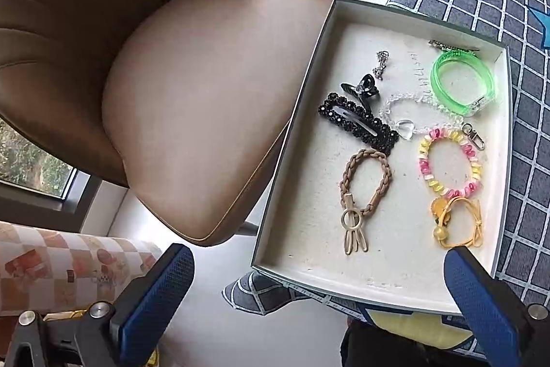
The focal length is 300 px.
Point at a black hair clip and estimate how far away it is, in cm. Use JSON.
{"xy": [339, 110], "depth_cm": 29.4}
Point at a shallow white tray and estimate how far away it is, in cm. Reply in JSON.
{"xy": [299, 248], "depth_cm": 26.9}
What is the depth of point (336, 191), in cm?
27.9
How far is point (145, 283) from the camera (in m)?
0.08
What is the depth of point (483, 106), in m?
0.29
